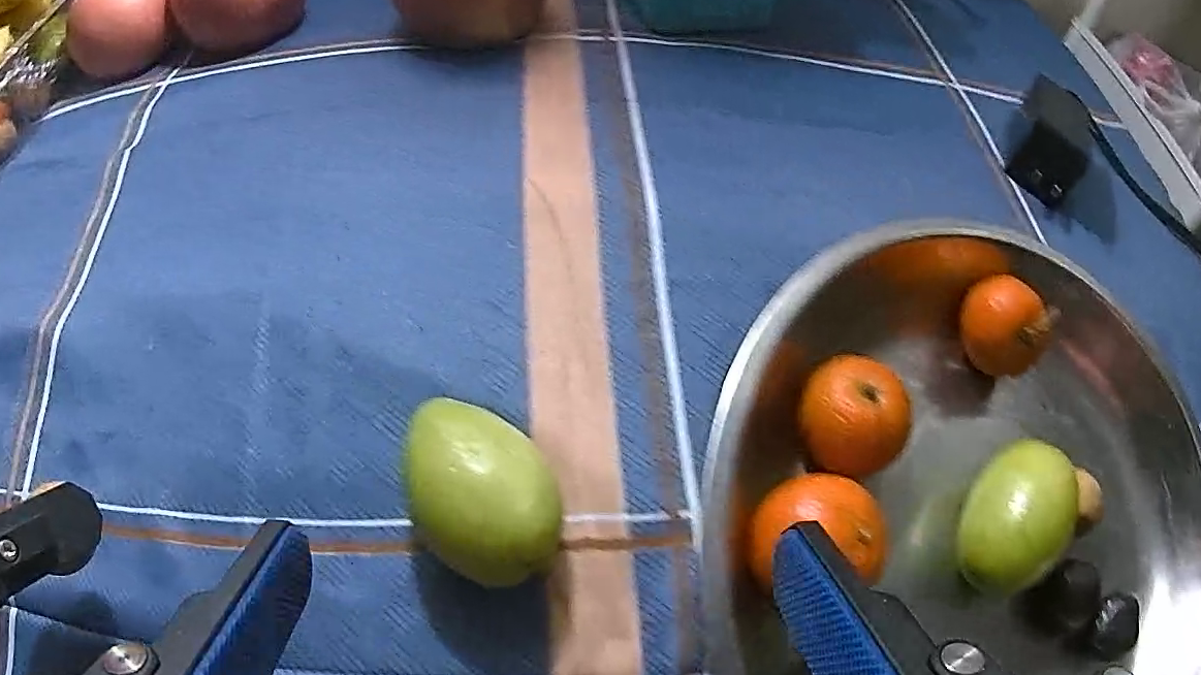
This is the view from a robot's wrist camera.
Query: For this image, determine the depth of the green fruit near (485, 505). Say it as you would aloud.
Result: Fifteen centimetres
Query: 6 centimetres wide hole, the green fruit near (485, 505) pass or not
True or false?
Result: True
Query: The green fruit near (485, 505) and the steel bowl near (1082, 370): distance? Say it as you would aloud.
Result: Twenty-four centimetres
